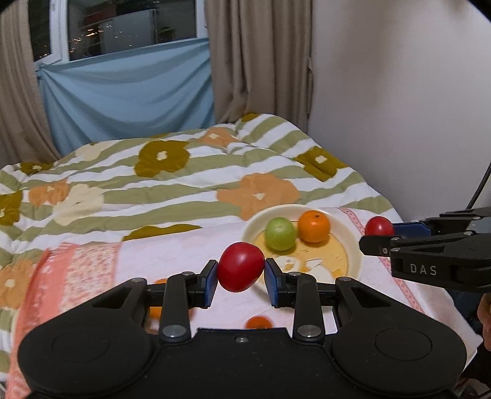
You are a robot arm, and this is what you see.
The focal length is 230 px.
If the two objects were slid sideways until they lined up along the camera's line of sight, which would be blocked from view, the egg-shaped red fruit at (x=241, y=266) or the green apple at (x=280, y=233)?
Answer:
The green apple.
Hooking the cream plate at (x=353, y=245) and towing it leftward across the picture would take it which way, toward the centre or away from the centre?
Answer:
Toward the centre.
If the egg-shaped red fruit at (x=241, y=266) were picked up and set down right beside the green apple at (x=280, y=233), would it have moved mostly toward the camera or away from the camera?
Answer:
Away from the camera.
